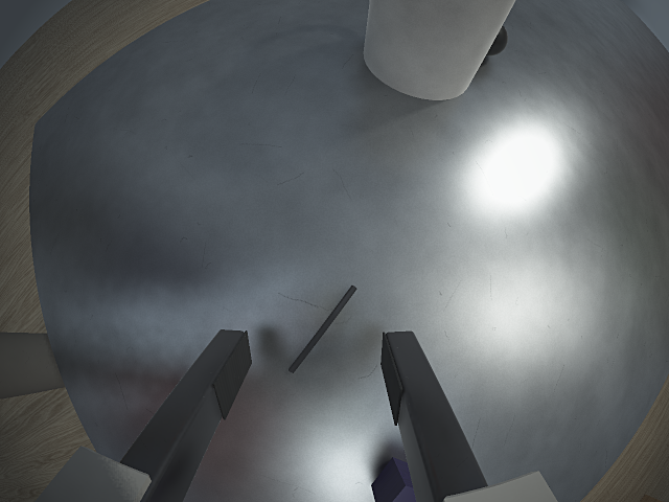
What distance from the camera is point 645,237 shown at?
0.161 meters

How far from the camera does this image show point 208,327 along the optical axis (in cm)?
14.4

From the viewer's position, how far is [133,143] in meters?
0.169

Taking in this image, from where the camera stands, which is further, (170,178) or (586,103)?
(586,103)

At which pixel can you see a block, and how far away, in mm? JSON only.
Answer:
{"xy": [394, 483], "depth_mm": 108}

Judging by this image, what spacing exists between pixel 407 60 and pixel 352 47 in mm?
66

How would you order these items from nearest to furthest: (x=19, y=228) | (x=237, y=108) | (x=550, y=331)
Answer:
(x=550, y=331), (x=237, y=108), (x=19, y=228)

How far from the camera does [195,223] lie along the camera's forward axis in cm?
15.6

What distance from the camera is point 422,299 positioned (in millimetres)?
149

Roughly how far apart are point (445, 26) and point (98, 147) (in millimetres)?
265

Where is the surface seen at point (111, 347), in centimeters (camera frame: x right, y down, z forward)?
(-14.5, 6.3, 13.8)

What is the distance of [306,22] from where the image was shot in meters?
0.196

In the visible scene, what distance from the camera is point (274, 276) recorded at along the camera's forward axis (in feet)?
0.493

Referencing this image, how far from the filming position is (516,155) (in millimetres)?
170

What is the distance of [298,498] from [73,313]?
19.6cm

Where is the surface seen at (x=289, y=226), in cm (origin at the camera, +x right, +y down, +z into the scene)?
(-2.5, -1.4, 15.6)

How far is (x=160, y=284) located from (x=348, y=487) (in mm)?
164

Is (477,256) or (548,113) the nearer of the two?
(477,256)
